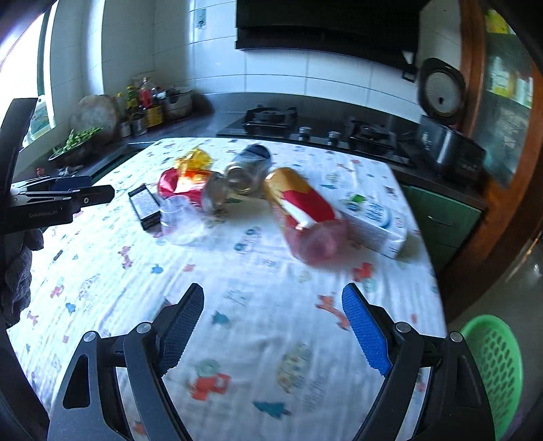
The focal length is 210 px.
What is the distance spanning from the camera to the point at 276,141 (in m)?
0.585

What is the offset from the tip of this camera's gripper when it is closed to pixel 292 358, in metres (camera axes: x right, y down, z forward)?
(0.019, 0.082, 0.039)

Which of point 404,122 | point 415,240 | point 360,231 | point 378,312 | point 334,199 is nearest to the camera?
point 378,312

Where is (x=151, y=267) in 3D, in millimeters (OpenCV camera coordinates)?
(-155, 48, 239)

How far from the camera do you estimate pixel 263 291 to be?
0.223m

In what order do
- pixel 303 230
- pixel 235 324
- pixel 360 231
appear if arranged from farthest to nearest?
pixel 360 231
pixel 303 230
pixel 235 324

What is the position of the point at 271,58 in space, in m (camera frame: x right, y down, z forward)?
(0.004, -0.878, 0.794)

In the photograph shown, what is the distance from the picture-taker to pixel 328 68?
0.771 m

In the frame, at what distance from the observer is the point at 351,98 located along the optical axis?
0.845 m

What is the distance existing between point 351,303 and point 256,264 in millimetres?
163

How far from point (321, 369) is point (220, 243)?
7.78 inches

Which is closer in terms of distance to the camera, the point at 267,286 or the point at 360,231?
the point at 267,286

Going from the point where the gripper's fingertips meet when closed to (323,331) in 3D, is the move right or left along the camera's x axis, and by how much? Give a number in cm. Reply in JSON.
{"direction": "right", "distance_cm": 5.2}

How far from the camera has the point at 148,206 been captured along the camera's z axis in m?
0.306

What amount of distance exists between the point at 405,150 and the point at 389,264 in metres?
0.751

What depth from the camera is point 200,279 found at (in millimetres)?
231

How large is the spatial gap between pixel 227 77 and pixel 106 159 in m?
0.755

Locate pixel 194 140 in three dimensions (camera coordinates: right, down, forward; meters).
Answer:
(-0.250, -0.297, 0.611)

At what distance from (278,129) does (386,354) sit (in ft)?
2.646

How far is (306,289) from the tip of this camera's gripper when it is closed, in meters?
0.110

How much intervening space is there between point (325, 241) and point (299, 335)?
10.7cm

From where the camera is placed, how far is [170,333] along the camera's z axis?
0.228ft

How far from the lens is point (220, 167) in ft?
1.476

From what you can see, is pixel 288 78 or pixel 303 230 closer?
pixel 303 230

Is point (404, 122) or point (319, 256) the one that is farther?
point (404, 122)

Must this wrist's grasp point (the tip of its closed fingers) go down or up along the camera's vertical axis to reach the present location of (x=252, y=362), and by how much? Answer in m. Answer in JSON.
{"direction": "down", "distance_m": 0.084}

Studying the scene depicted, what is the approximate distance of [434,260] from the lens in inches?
28.17
